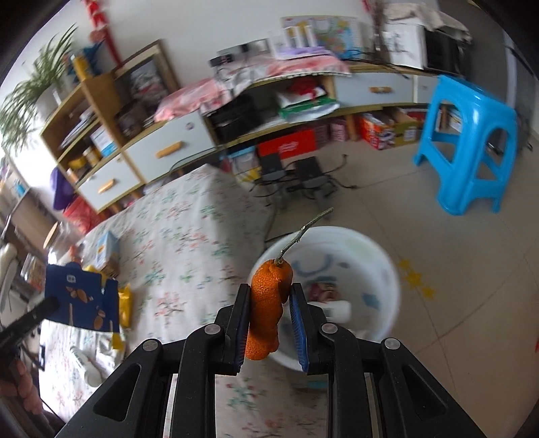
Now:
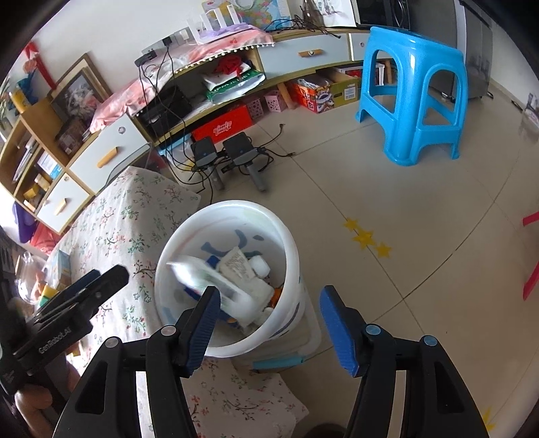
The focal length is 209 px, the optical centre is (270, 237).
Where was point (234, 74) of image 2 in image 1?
[308, 97]
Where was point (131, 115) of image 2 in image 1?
[203, 113]
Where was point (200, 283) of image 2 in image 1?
hidden
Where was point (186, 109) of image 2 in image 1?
[257, 120]
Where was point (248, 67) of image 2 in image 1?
[323, 93]
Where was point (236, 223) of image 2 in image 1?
[332, 248]
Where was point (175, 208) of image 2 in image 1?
[247, 217]
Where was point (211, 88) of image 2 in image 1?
[283, 105]
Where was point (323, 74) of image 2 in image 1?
[387, 112]
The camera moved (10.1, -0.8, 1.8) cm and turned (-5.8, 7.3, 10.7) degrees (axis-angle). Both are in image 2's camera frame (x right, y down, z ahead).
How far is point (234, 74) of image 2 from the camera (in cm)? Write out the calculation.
Match in image 1: (308, 97)
Lens distortion: too large to triangulate
Estimated depth ≈ 65.3 cm
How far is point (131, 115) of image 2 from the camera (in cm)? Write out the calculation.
Match in image 1: (203, 113)
Lens distortion: too large to triangulate
Estimated depth ≈ 55.2 cm
